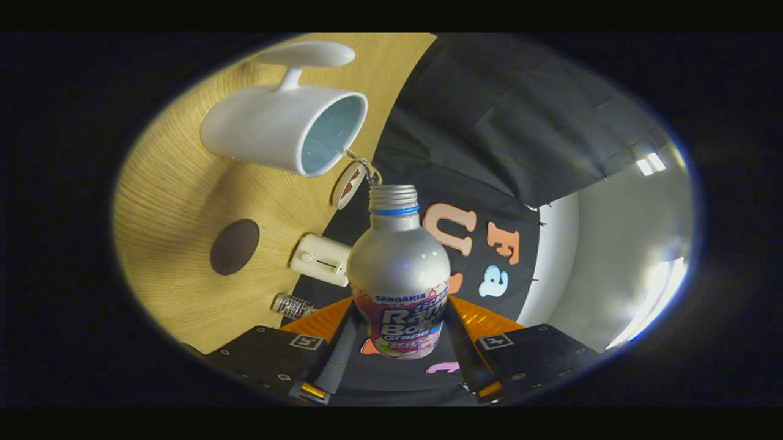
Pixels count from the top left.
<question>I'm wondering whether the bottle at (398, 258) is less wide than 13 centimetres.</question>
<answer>yes</answer>
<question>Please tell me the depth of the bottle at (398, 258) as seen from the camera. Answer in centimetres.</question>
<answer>around 10.1 centimetres</answer>
